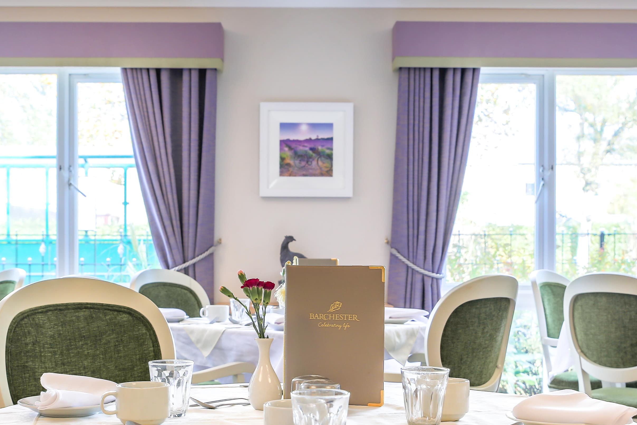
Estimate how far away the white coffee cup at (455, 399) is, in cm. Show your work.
Edges: (458, 377), (453, 421)
Physical size ≈ 7.8 cm
Size in the image = √((458 - 453)² + (421 - 377)²) = 44 px
Focal length ≈ 680 px
Depth = focal length × physical size / size in the image = 680 × 7.8 / 44 = 120.5 cm
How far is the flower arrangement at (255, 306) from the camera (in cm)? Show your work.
Edges: (221, 286), (264, 338)
Physical size ≈ 14.3 cm
Size in the image = √((264 - 221)² + (338 - 286)²) = 67 px
Depth = focal length × physical size / size in the image = 680 × 14.3 / 67 = 145.1 cm
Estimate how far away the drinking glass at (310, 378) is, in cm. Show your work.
Edges: (290, 390), (328, 378)
Physical size ≈ 7.3 cm
Size in the image = √((328 - 290)² + (390 - 378)²) = 40 px
Depth = focal length × physical size / size in the image = 680 × 7.3 / 40 = 124.1 cm
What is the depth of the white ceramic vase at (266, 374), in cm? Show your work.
Edges: (261, 338), (261, 409)
Physical size ≈ 13.9 cm
Size in the image = 409 - 338 = 71 px
Depth = focal length × physical size / size in the image = 680 × 13.9 / 71 = 133.1 cm
